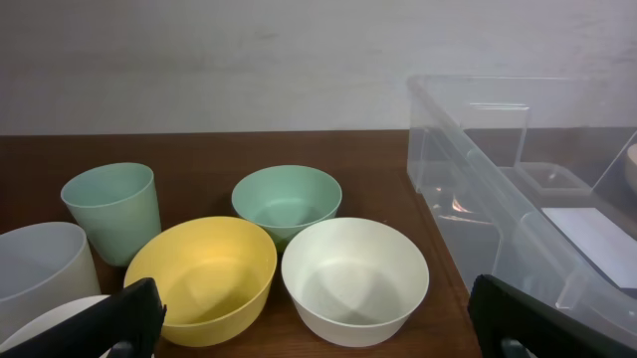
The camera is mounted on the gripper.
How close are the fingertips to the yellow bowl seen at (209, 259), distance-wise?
~25.6 cm
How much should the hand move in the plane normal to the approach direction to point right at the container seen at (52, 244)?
Left 22.4 cm / down 9.4 cm
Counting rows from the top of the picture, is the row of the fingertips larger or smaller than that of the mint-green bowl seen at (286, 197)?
Larger
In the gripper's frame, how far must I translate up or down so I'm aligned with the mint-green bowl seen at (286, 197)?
Down 13.1 cm
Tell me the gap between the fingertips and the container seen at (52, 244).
~28.3 cm
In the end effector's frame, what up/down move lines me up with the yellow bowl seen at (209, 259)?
Down 14.1 cm
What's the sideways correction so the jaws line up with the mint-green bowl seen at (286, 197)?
Left 4.3 cm
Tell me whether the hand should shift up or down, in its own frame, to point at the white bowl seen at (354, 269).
Down
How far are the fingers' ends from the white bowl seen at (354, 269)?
~23.2 cm
